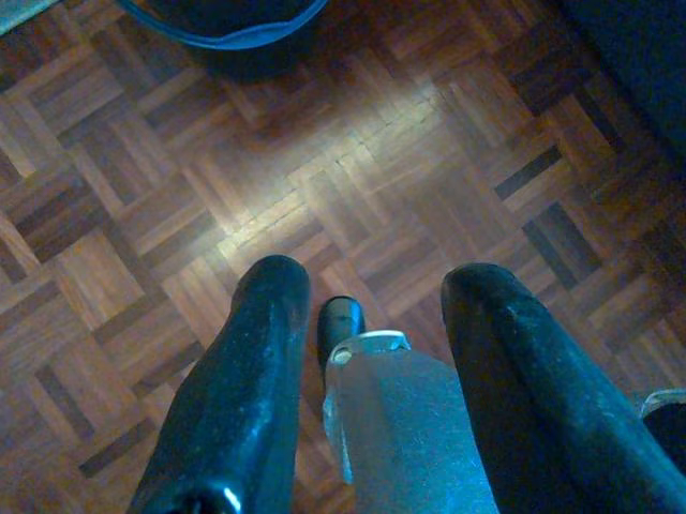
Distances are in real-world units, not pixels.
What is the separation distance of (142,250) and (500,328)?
2.174ft

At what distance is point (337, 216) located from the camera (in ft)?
2.153

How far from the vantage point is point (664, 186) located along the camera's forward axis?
669 millimetres

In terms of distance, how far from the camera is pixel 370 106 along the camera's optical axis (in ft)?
2.161

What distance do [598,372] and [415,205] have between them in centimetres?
61.0

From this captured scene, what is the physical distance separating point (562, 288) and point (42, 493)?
32.24 inches

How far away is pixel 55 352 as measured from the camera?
25.02 inches

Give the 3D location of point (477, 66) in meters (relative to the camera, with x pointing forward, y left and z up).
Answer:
(0.665, -0.204, 0.294)

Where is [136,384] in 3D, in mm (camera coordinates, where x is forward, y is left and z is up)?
(636, 304, -185)

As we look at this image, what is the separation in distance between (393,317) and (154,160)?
43.0 centimetres

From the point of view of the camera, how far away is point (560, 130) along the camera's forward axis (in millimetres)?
665

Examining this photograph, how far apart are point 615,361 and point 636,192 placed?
263 millimetres

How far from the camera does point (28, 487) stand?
62.5 centimetres

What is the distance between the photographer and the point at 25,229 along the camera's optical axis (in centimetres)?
64.5

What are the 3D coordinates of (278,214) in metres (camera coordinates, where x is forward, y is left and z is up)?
(0.654, 0.100, 0.065)

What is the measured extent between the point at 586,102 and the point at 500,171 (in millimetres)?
175

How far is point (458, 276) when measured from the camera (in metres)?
0.095

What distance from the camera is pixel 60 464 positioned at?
0.627m
